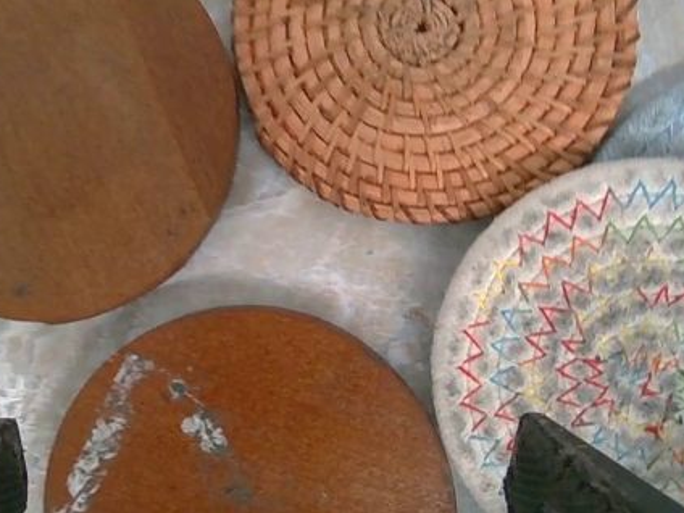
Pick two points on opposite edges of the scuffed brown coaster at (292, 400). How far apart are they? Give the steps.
True size ≈ 10.6 cm
Opposite edges: (49, 462), (446, 462)
Size in pixels = 446 - 49 = 397 px
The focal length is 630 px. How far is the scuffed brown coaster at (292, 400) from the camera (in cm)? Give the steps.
Distance from the camera = focal length * true size / size in pixels = 630 * 10.6 / 397 = 16.8 cm
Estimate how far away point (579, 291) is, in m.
0.159
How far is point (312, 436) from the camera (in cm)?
16.5
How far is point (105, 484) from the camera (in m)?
0.169
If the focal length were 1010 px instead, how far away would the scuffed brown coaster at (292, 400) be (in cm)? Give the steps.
Distance from the camera = focal length * true size / size in pixels = 1010 * 10.6 / 397 = 27.0 cm
